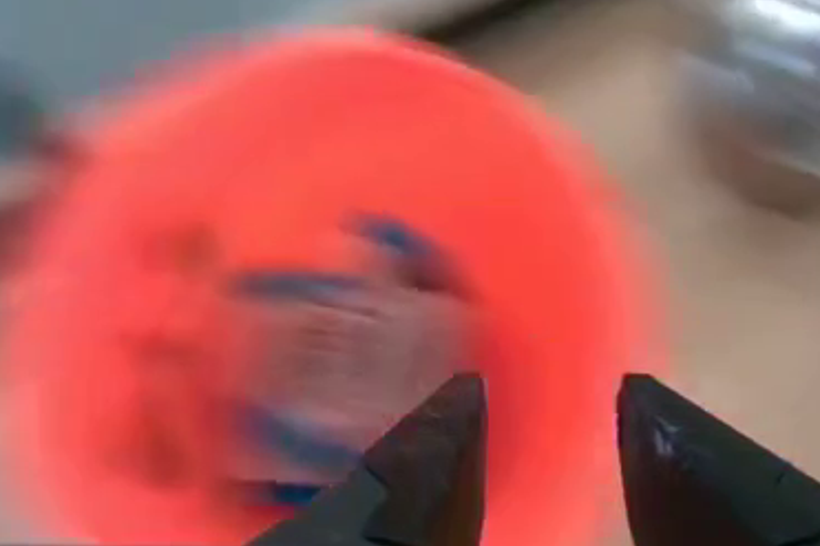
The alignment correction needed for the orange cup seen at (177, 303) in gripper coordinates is 11.2 centimeters left and 2.9 centimeters down.
